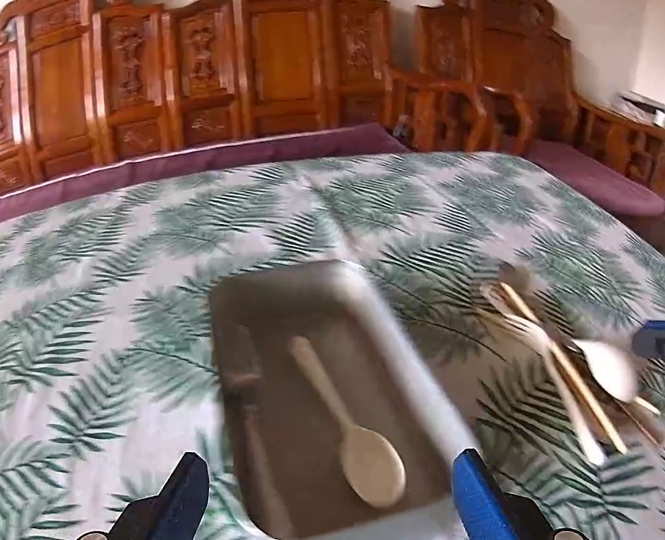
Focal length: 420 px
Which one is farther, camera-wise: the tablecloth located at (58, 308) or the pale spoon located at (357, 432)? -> The tablecloth
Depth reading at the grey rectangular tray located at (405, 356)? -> 264 millimeters
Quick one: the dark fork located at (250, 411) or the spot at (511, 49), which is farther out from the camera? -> The spot at (511, 49)
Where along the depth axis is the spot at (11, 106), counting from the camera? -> 1009 millimeters
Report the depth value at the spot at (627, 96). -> 1498 millimeters
